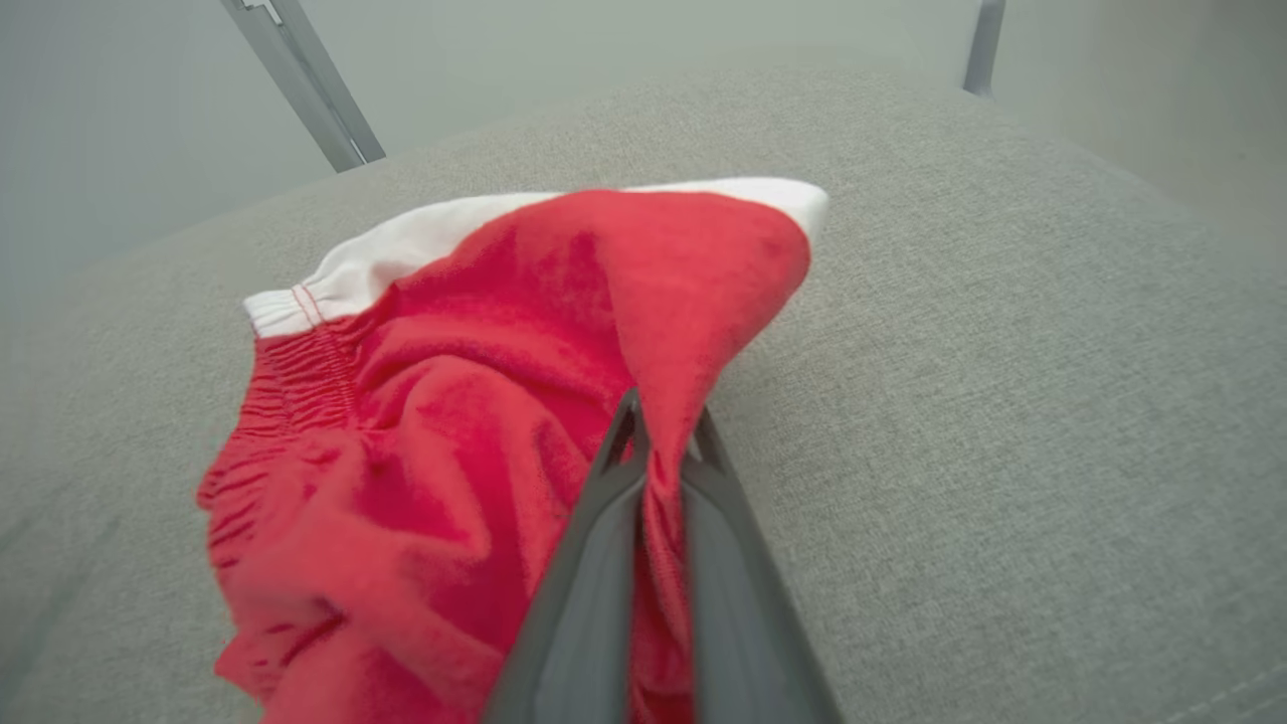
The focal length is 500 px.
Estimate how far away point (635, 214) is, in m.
0.11
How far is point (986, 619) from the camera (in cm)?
12.3
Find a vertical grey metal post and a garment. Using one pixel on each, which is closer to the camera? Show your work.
Vertical grey metal post: at (288, 46), depth ≈ 58.5 cm
Garment: at (476, 325), depth ≈ 13.7 cm
Depths: 13.7 < 58.5
Answer: garment
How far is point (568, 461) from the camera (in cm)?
11.8
